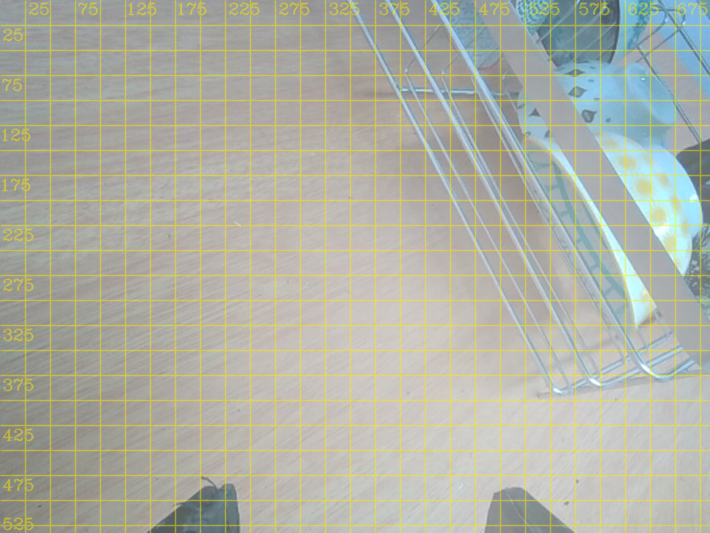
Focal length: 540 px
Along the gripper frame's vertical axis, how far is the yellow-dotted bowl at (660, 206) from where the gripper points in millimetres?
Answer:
The yellow-dotted bowl at (660, 206) is 11 millimeters up.
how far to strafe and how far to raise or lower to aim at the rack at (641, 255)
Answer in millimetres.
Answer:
Move 109 millimeters to the right and 5 millimeters up.
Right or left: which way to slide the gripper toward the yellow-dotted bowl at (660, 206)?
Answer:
I'd say right.
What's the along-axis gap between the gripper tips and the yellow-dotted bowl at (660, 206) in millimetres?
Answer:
Close to 189 millimeters.
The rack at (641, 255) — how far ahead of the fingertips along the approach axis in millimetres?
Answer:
Around 133 millimeters to go.
